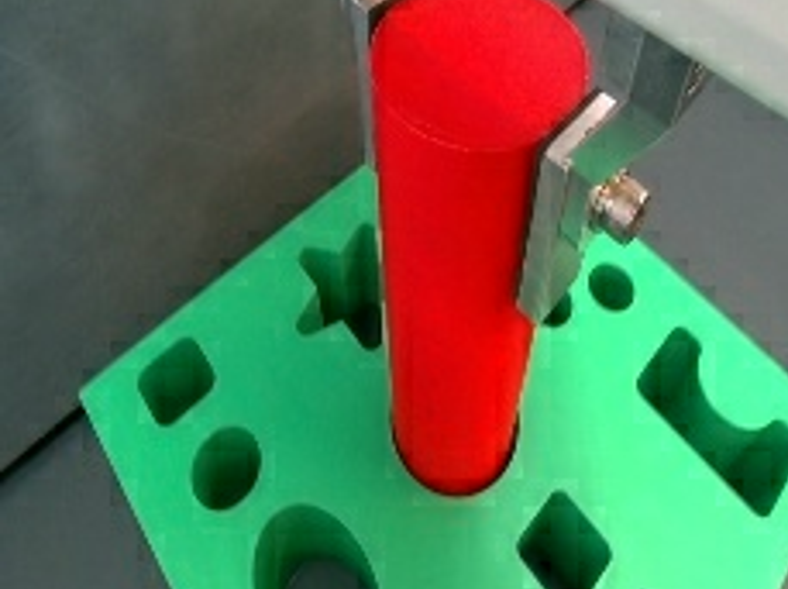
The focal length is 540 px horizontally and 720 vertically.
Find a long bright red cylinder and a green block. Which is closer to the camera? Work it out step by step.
Long bright red cylinder: pixel (473, 80), depth ≈ 11.9 cm
Green block: pixel (665, 480), depth ≈ 21.2 cm
Compare the depths: 11.9 < 21.2
Closer to the camera: long bright red cylinder
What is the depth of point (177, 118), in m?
0.294
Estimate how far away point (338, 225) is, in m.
0.267
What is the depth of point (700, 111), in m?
0.395
